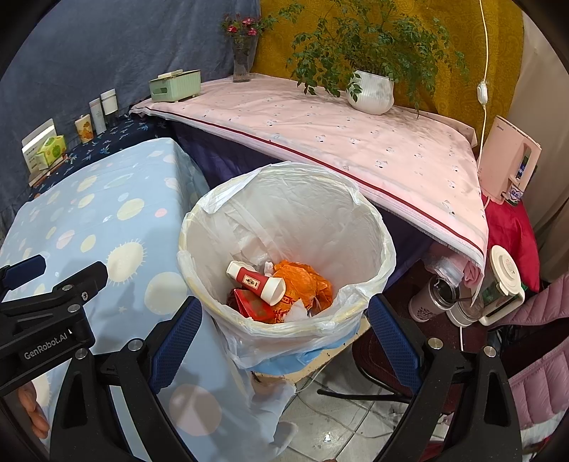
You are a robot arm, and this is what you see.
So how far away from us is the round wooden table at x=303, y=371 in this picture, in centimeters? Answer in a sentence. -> The camera can't see the round wooden table from here.
Point to the pink-clothed table. -> x=320, y=135
From where the camera stands, is the surface at x=263, y=131 or the surface at x=190, y=218 closer? Answer in a sentence. -> Pretty sure it's the surface at x=190, y=218.
Are the camera and the surface at x=422, y=252 separated by more than 20 centimeters? Yes or no? -> Yes.
